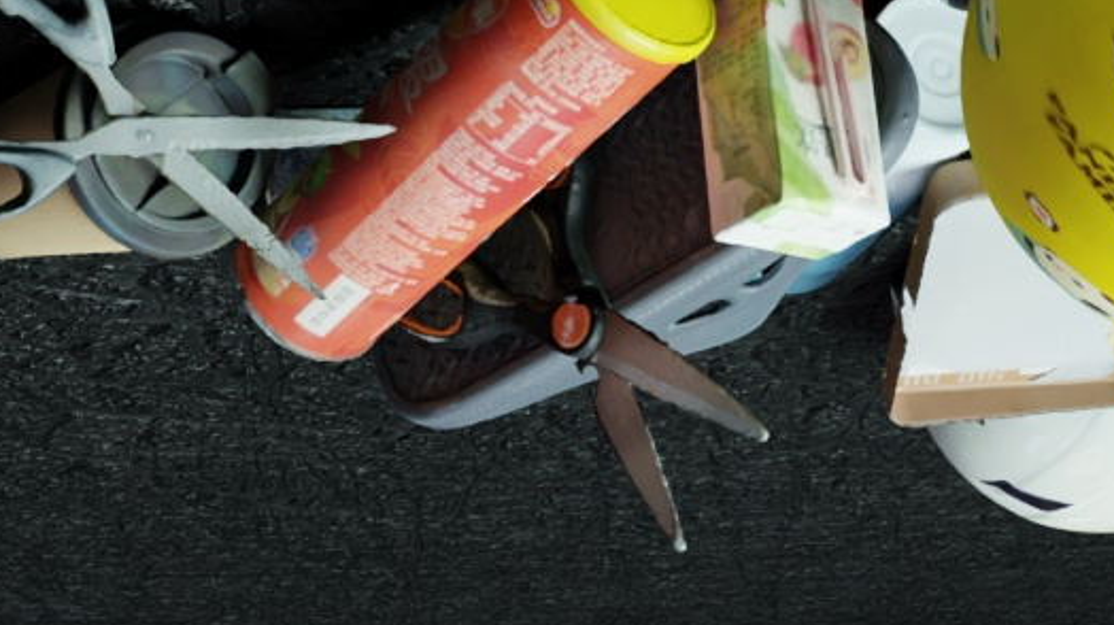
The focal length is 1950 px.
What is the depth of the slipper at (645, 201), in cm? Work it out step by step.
Opposite edges: (434, 428), (872, 22)
True size parallel to the image plane ~ 24.4 cm
Size in the image = sqrt((872 - 434)**2 + (428 - 22)**2) = 597 px
Distance = focal length * true size / size in the image = 1950 * 24.4 / 597 = 79.7 cm
